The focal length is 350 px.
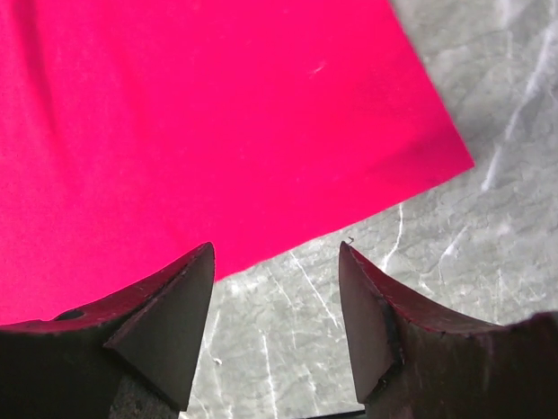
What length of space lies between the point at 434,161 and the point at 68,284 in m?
0.314

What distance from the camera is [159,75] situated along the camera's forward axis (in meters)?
0.222

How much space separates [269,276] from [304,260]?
3.0 cm

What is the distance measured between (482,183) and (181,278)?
16.8 cm

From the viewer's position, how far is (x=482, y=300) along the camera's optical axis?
0.701ft

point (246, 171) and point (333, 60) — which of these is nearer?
point (333, 60)

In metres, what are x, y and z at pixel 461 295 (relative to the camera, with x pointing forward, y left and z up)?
(0.216, -0.114, -0.054)

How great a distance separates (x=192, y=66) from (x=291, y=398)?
0.262 metres

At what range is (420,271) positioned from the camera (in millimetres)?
219

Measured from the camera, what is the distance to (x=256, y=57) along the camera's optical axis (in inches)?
7.92

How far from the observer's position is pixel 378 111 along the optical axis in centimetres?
19.3

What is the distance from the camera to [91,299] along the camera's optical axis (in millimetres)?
315

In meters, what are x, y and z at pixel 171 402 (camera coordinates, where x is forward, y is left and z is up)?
(0.097, 0.030, -0.053)

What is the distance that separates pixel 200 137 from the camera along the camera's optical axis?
228mm

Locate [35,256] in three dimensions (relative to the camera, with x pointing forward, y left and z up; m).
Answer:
(0.315, 0.216, -0.042)

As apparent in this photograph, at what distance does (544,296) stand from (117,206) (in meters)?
0.291

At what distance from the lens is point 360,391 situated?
102mm

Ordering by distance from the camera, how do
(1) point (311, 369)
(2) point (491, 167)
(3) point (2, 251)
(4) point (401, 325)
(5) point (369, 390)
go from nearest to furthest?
(4) point (401, 325)
(5) point (369, 390)
(2) point (491, 167)
(1) point (311, 369)
(3) point (2, 251)

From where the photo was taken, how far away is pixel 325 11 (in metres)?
0.183

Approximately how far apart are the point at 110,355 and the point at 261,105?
0.562 ft

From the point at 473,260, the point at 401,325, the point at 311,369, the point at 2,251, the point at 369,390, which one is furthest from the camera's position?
the point at 2,251

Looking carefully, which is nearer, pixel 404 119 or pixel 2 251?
pixel 404 119

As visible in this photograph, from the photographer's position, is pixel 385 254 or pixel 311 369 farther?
pixel 311 369
